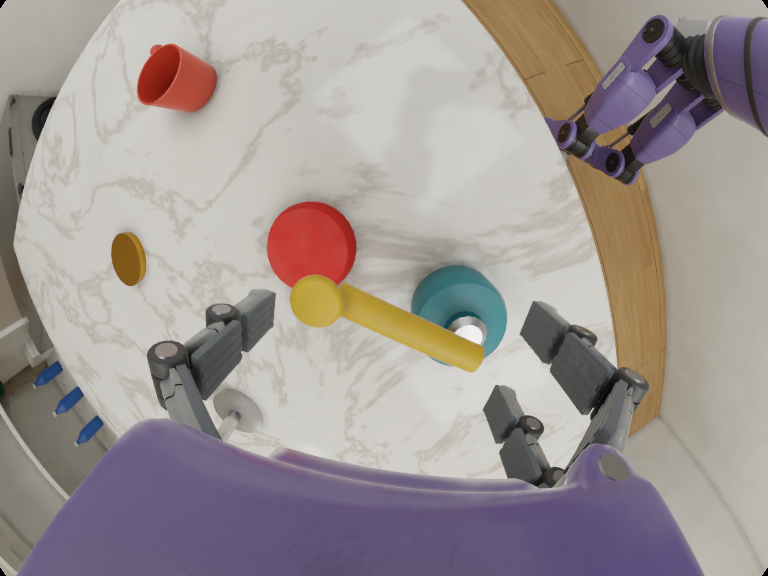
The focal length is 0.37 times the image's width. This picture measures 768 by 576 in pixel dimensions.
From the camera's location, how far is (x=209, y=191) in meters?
0.285

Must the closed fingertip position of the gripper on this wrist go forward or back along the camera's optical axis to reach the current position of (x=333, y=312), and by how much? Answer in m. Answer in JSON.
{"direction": "forward", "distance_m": 0.036}

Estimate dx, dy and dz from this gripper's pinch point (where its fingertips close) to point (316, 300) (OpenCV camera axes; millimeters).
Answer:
(-48, -18, 34)

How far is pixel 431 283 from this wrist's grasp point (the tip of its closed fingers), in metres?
0.141

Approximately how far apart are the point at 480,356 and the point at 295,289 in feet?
0.469

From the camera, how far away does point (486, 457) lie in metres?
0.404

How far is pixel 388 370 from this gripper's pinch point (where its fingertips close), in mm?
219

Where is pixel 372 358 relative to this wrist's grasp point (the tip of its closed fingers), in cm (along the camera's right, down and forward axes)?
(-2.0, 6.1, 20.0)

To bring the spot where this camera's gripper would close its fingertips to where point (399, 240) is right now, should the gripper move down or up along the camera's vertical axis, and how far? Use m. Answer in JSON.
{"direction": "up", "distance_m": 0.075}

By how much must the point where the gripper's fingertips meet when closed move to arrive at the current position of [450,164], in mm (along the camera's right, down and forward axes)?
(61, -150, 121)

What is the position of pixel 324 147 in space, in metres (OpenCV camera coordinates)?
(-0.061, -0.144, 0.266)

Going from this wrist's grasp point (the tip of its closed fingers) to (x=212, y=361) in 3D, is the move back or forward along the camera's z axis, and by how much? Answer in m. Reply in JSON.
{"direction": "back", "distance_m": 0.058}

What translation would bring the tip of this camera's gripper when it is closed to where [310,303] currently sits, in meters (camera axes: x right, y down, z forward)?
(-0.053, -0.016, 0.035)

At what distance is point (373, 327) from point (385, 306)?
0.017 meters

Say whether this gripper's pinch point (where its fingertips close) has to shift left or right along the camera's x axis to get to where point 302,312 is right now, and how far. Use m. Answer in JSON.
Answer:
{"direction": "left", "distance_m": 0.059}

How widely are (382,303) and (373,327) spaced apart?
0.018 meters

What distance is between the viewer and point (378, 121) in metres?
0.255

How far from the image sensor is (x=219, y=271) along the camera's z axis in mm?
318

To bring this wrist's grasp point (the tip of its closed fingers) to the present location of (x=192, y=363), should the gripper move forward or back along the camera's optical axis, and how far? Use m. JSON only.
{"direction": "back", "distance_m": 0.067}

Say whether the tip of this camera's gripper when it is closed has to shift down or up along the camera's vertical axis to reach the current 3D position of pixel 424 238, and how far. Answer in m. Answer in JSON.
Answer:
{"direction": "up", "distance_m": 0.077}
